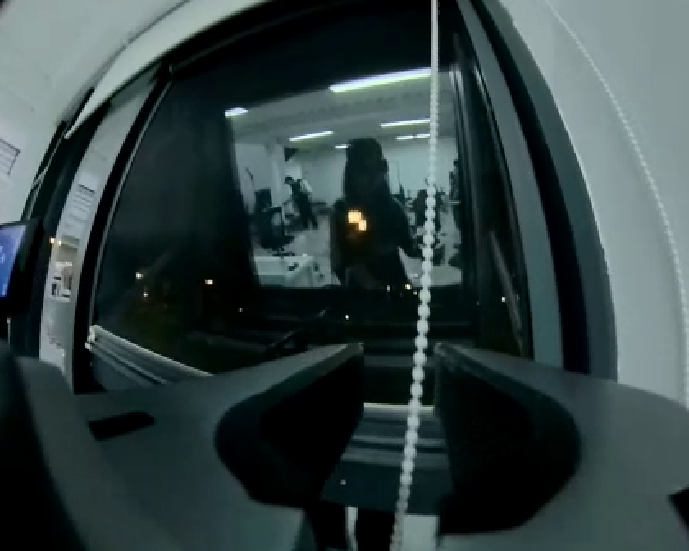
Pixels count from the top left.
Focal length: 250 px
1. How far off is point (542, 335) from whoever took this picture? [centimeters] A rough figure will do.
~18 centimeters
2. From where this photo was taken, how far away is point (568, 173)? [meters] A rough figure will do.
~0.16 meters
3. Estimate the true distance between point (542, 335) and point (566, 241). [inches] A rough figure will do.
~4 inches
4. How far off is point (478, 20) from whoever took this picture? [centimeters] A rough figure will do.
~24 centimeters
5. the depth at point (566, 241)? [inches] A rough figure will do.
~7 inches
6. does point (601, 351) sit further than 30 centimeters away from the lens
no
